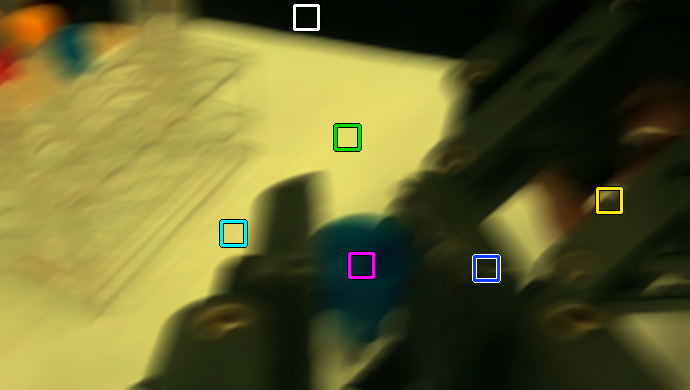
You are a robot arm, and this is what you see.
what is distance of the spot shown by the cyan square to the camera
About 33.6 centimeters.
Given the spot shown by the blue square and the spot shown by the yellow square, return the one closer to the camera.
The spot shown by the blue square.
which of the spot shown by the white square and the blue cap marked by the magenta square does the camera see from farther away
The spot shown by the white square.
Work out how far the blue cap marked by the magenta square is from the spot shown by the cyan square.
About 25.1 centimeters.
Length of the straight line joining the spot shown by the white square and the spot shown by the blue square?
About 105.6 centimeters.
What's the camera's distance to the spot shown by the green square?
About 41.0 centimeters.
